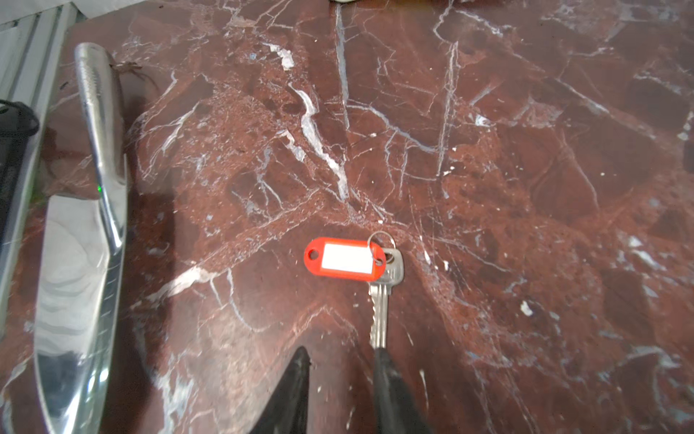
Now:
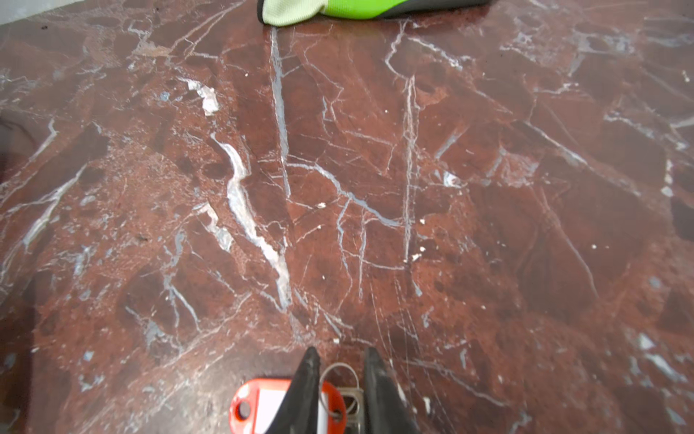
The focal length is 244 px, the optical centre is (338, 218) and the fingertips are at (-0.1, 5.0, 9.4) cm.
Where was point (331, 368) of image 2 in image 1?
[376, 233]
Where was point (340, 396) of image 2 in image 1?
[382, 252]
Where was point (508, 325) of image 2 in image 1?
[516, 222]
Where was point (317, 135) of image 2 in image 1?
[372, 85]
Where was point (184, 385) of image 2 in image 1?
[272, 239]
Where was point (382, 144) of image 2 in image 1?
[425, 93]
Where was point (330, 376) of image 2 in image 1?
[375, 239]
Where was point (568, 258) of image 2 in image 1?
[577, 181]
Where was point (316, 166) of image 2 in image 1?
[370, 108]
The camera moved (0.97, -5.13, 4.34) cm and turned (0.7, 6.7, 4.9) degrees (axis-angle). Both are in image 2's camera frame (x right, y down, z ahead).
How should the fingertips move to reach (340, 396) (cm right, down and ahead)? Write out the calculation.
Match in image 1: (382, 252)
Lens distortion: small
Without the rotation = (382, 252) rotated by (-0.7, -6.7, -4.9) degrees = (356, 252)
Parallax in y = 252 - 396 = -144 px
Pixels from centre = 252 - 218 = 34 px
Depth = (focal length * move down - pixels from centre * move ahead) / parallax = (244 * (-5.13) - 34 * 4.34) / (-144) = (-1251.72 - 147.56) / (-144) = -1399.28 / (-144) = 9.7 cm
Right of the camera: about 0.1 cm
Down from the camera: about 6.6 cm
Offset = (right, down, depth) - fingertips = (0.1, 6.6, 9.7) - (-0.1, 5.0, 9.4) = (0.2, 1.6, 0.3) cm
Between the fingers? maybe
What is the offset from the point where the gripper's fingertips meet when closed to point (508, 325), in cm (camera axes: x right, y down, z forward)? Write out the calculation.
Match in image 1: (516, 222)
Lens distortion: small
Without the rotation = (516, 222) rotated by (-0.7, -6.7, -4.9) degrees = (475, 212)
Parallax in y = 212 - 325 = -113 px
Pixels from centre = 212 - 218 = -6 px
Depth = (focal length * move down - pixels from centre * move ahead) / parallax = (244 * (-5.13) - (-6) * 4.34) / (-113) = (-1251.72 - (-26.04)) / (-113) = -1225.68 / (-113) = 10.8 cm
Right of the camera: about 7.5 cm
Down from the camera: about 4.4 cm
Offset = (right, down, depth) - fingertips = (7.5, 4.4, 10.8) - (-0.1, 5.0, 9.4) = (7.6, -0.6, 1.4) cm
Between the fingers? no
